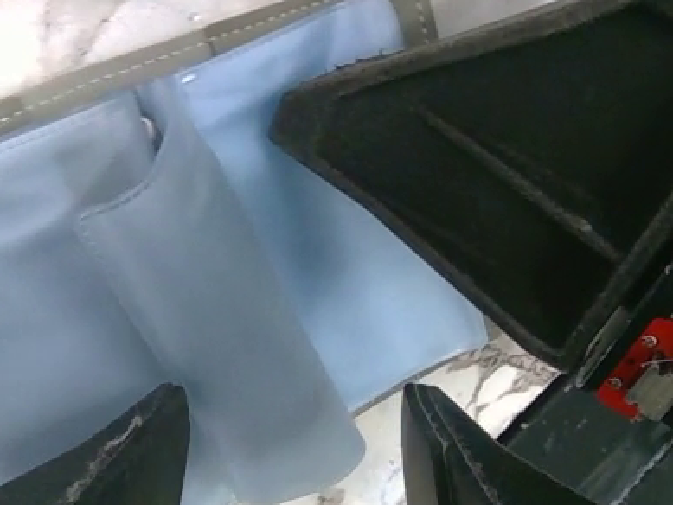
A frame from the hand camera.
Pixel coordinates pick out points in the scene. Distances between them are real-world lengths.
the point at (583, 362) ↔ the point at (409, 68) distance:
62 mm.
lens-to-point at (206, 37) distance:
166 mm.
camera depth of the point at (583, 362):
130 mm.
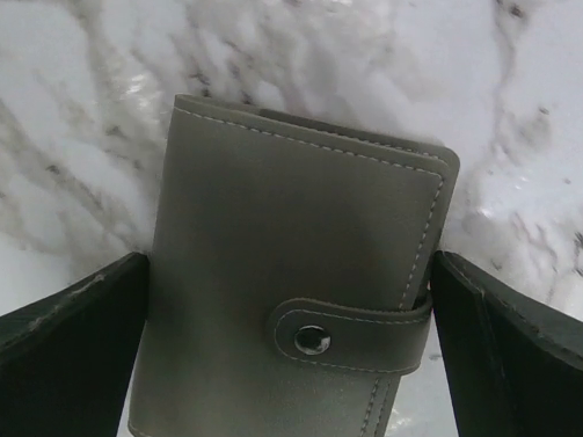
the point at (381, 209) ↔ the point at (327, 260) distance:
20 mm.
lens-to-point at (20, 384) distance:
82 mm.
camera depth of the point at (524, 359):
82 mm.
